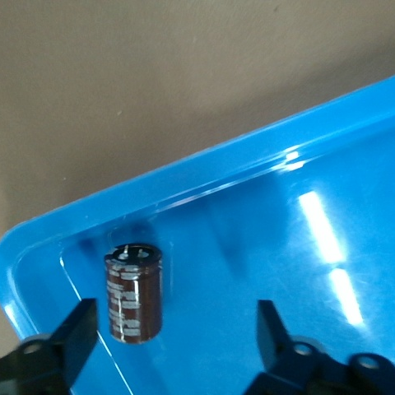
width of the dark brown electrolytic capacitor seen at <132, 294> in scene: 2.6 cm.
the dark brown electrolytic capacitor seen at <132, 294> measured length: 4.8 cm.
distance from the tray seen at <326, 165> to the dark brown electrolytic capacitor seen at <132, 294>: 11.0 cm.
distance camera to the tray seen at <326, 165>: 15.4 cm.
